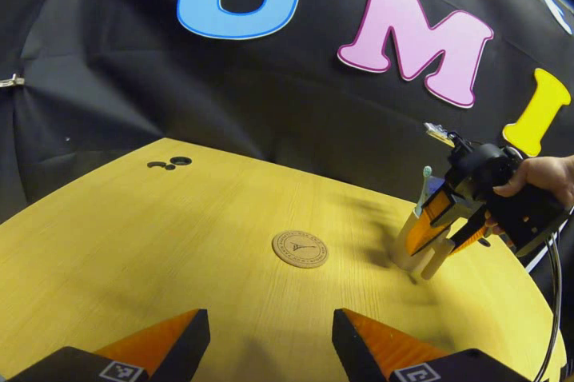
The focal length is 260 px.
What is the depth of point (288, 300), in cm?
28.5
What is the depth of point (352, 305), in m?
0.291
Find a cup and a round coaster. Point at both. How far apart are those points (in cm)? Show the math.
Cup: at (413, 253), depth ≈ 33.4 cm
Round coaster: at (300, 249), depth ≈ 37.8 cm
Gap across the image ≈ 16.9 cm
Depth gap = 37.8 - 33.4 = 4.4 cm
Distance = √(gap across the image² + depth gap²) = √(16.9² + 4.4²) = 17.5 cm
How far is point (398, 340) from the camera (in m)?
0.100
